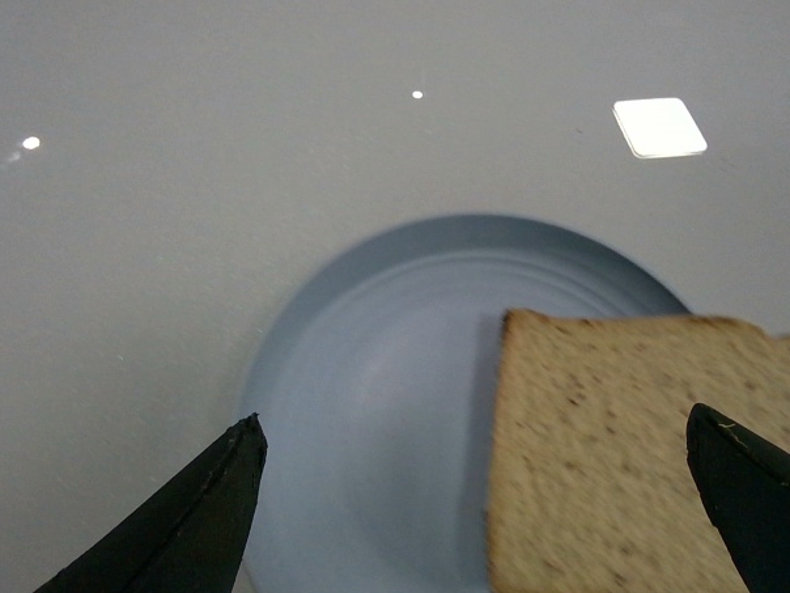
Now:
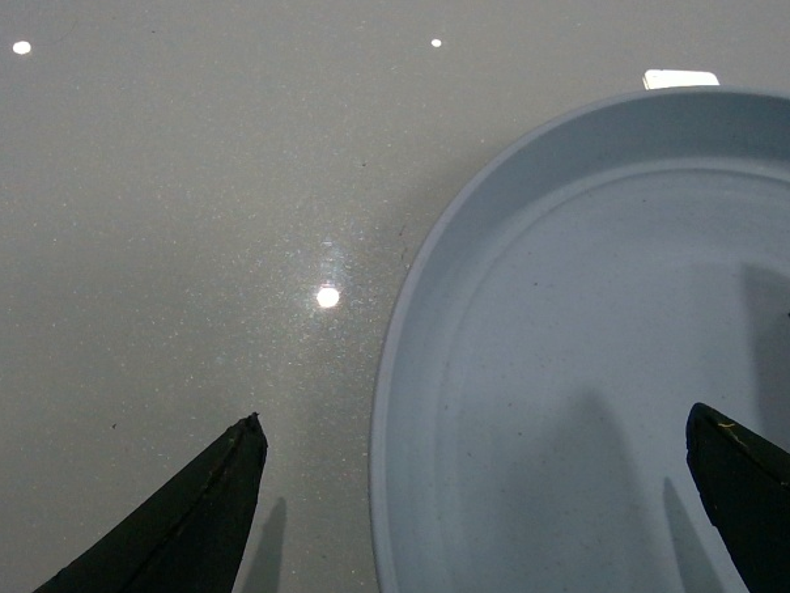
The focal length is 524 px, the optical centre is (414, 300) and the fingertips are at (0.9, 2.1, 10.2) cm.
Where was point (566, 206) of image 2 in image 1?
[372, 289]
